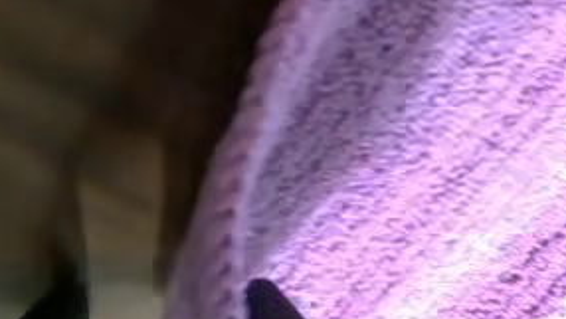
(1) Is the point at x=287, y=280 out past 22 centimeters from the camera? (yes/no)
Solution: No
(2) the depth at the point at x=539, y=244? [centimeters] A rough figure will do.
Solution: 15 centimeters
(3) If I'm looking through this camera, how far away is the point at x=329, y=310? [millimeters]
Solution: 124 millimeters
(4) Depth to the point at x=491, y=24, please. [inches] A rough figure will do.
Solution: 4 inches
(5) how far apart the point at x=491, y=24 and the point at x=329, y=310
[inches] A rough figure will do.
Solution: 2 inches
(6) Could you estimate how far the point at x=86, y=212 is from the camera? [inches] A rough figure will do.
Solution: 3 inches
